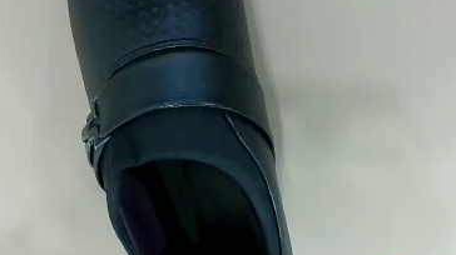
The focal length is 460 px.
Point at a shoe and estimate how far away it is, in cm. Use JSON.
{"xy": [178, 134], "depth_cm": 15.3}
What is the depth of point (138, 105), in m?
0.158
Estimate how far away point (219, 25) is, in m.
0.171
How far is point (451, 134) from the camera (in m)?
0.215
